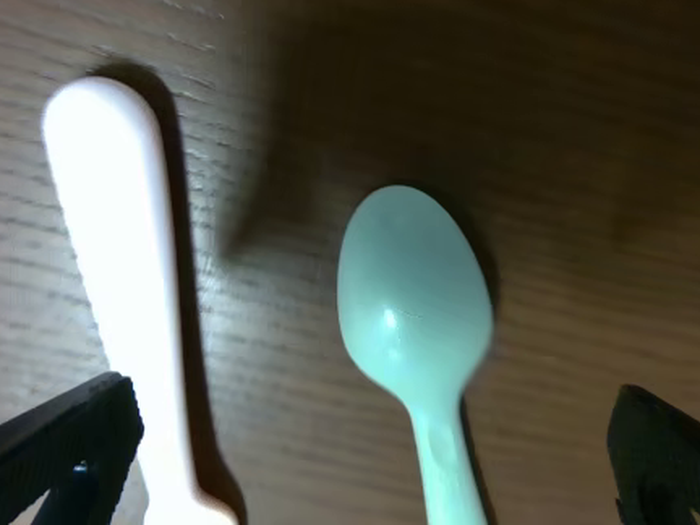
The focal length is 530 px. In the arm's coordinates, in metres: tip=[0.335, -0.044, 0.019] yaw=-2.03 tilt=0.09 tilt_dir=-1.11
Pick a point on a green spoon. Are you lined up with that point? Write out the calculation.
Green spoon: pixel (415, 313)
Spot straight below the gripper: (360, 351)
Error right in the image ≈ 0.012 m
Error up in the image ≈ 0.009 m
Image right, in the arm's axes = (cos(yaw), sin(yaw)) = (cos(-2.03), sin(-2.03)) = (-0.443, -0.896)
Image up, in the arm's axes = (-sin(yaw), cos(yaw)) = (0.896, -0.443)
Move = error right * image right + error up * image up = 0.012 * (-0.443, -0.896) + 0.009 * (0.896, -0.443) = (0.003, -0.015) m
Target = tip + move = (0.335, -0.044) + (0.003, -0.015) = (0.338, -0.059) m
Distance to move = sqrt(0.003^2 + (-0.015)^2) = 0.015 m
Lined up (within 0.02 m)? 0.015 < 0.02, so yes
